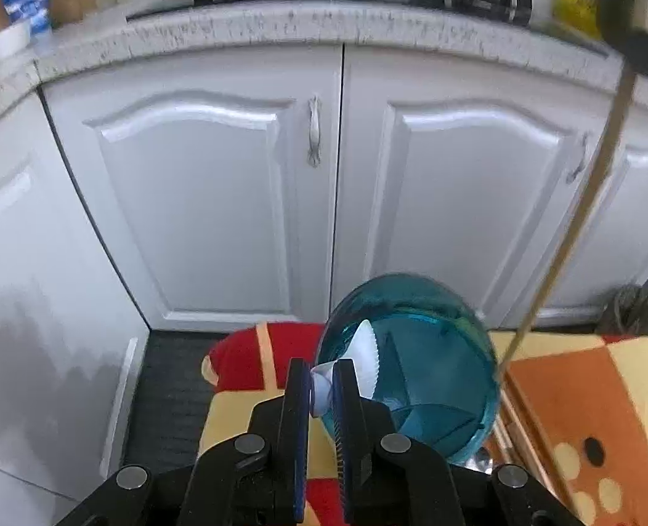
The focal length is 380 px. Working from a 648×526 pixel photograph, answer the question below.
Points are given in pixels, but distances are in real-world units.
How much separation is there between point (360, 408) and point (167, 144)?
0.53 m

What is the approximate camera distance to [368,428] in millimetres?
85

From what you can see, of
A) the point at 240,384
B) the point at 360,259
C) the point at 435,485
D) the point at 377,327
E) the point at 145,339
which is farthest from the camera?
the point at 145,339

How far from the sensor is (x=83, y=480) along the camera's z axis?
49.5 cm

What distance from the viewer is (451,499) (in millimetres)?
56

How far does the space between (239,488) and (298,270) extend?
663mm

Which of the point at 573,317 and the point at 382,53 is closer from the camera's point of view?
the point at 382,53

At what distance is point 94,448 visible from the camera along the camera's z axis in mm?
557

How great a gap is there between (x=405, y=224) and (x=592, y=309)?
0.66m

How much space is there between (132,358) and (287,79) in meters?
0.68

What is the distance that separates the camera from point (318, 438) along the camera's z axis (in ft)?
1.00

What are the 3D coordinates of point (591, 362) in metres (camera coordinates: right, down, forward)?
(0.310, 0.110, 0.348)

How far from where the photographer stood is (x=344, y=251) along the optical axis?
2.271 feet

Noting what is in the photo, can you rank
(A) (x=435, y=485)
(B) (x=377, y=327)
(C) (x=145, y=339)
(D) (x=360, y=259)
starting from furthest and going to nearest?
1. (C) (x=145, y=339)
2. (D) (x=360, y=259)
3. (B) (x=377, y=327)
4. (A) (x=435, y=485)

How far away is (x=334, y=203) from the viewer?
1.991 feet

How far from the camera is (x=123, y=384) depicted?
0.71 m

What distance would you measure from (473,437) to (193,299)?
0.71 meters

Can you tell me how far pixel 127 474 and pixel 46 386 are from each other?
0.56 metres

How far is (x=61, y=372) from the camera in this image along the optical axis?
492 millimetres

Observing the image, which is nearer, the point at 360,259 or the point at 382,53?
the point at 382,53

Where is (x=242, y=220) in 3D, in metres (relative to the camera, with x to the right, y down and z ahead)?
(-0.138, -0.073, 0.631)

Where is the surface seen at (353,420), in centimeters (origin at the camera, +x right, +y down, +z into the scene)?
(0.7, 3.9, 8.8)

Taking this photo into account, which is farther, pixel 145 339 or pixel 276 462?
pixel 145 339
